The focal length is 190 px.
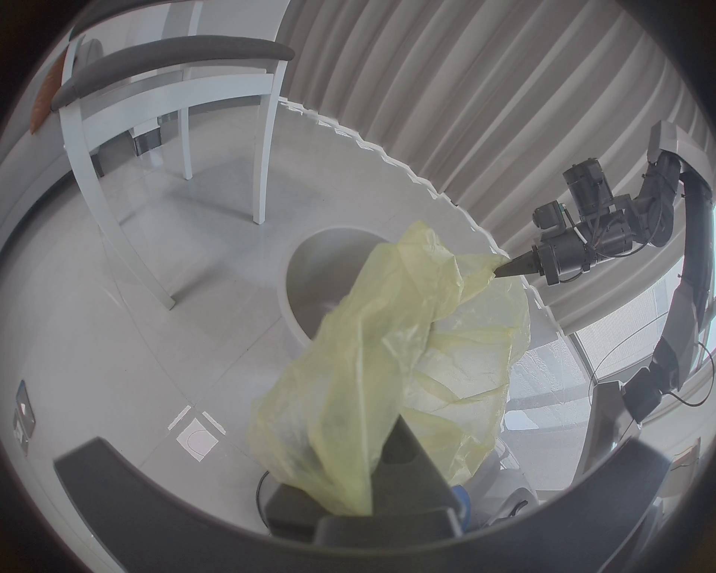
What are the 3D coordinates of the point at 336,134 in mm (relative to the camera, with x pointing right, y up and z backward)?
(-157, 1081, -1134)

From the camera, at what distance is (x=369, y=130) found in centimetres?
110.2

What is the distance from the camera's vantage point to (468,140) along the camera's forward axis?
0.882 metres

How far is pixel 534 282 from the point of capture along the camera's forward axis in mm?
1121

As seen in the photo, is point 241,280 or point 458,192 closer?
point 241,280

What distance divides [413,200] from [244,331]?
3.264 ft

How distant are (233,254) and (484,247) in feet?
4.327

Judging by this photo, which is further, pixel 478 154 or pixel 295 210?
pixel 478 154

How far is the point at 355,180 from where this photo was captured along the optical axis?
85.4cm

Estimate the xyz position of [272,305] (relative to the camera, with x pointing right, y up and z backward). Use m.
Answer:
(-0.201, -0.041, -0.427)

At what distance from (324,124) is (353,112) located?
0.246 meters

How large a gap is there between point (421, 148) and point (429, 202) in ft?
1.371

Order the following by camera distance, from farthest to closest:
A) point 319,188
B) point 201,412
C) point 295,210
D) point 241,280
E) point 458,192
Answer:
1. point 458,192
2. point 319,188
3. point 295,210
4. point 241,280
5. point 201,412

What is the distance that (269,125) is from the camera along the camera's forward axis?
0.992 feet

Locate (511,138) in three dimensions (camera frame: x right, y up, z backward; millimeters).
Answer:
(872, 848, -734)

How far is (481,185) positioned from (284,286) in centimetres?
139.1

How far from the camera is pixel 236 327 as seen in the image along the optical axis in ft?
1.213

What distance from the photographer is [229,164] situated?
1.966ft

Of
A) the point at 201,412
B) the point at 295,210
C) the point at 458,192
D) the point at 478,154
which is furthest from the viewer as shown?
the point at 458,192

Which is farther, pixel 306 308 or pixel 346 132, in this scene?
pixel 346 132

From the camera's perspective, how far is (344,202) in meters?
0.729

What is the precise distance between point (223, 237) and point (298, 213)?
24.7 cm

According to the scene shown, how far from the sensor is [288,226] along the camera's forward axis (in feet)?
1.836
